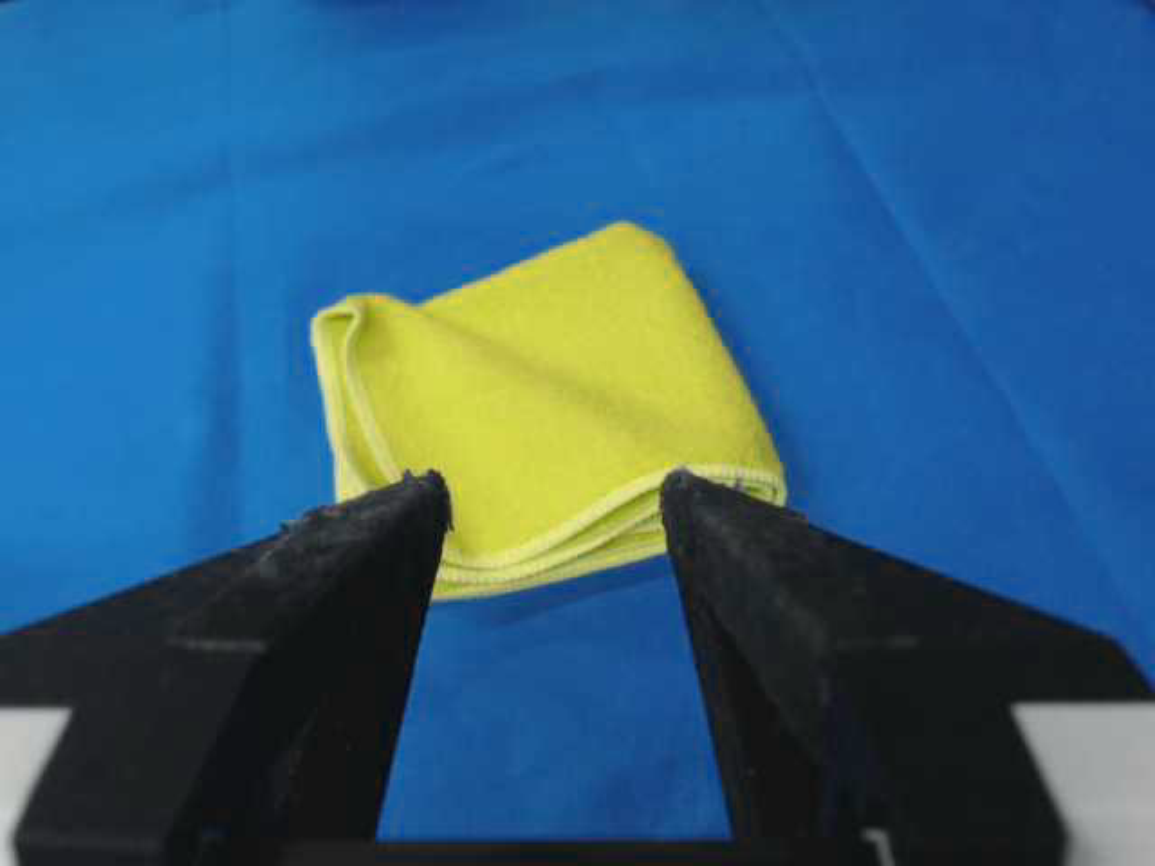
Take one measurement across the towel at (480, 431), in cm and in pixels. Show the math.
Physical size ≈ 14.3 cm
Edges: (334, 472), (733, 362)
Size in the image = √((733 - 334)² + (472 - 362)²) = 414 px
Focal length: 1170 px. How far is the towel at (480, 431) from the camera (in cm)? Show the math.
Depth = focal length × physical size / size in the image = 1170 × 14.3 / 414 = 40.4 cm
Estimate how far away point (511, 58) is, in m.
0.626
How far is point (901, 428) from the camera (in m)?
0.413
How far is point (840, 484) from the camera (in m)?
0.398
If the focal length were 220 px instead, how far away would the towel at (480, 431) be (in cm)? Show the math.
Depth = focal length × physical size / size in the image = 220 × 14.3 / 414 = 7.6 cm
